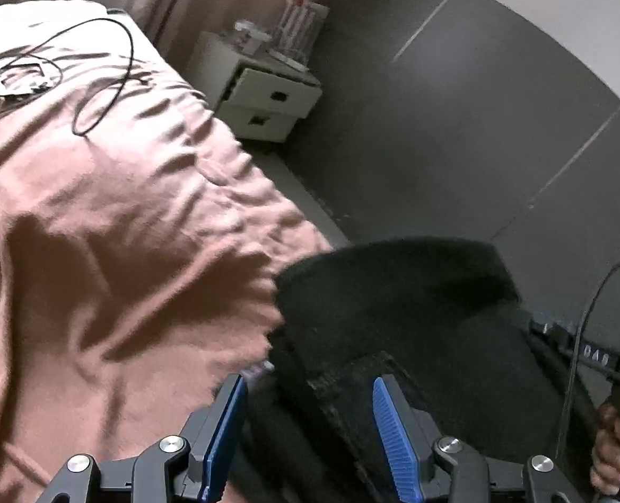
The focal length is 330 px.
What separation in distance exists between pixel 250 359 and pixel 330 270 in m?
0.125

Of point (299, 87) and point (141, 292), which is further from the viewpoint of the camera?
point (299, 87)

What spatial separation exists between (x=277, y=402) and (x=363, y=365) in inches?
1.99

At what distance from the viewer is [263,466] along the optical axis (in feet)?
0.486

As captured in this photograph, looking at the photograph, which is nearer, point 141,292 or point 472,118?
point 141,292

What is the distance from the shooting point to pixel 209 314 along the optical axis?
0.784ft

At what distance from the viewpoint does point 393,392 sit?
3.71 inches

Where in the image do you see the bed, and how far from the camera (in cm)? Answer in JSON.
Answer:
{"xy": [55, 226], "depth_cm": 17.4}

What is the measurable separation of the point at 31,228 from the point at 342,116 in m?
1.202

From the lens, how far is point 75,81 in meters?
0.322

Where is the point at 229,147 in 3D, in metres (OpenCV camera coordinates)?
(-0.114, -0.152, 0.444)

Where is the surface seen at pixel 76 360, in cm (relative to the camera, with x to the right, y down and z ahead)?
(-15.0, 6.4, 15.9)

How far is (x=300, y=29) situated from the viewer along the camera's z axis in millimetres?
1094

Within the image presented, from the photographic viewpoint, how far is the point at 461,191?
973mm

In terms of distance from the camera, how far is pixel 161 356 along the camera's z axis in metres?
0.199

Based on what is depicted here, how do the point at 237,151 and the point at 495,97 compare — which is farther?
the point at 495,97

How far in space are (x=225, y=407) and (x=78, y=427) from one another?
0.446ft

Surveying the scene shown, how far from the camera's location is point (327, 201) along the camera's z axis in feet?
4.264
